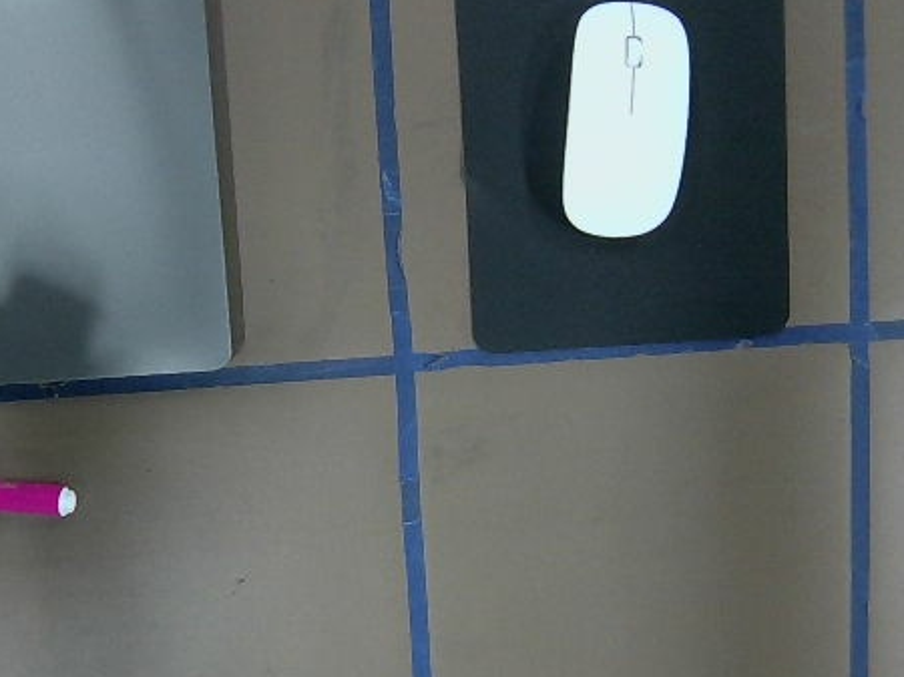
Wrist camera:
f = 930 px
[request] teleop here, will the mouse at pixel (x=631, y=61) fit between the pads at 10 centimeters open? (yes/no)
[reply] yes
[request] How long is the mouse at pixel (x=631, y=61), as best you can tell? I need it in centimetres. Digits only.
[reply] 11.1
